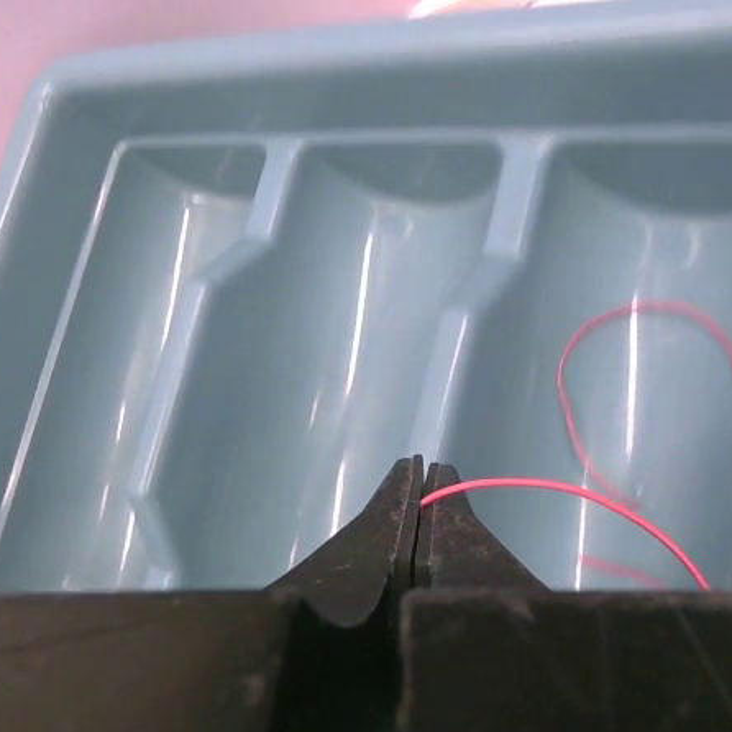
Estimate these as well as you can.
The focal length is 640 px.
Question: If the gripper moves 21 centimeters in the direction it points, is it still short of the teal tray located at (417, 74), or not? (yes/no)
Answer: No

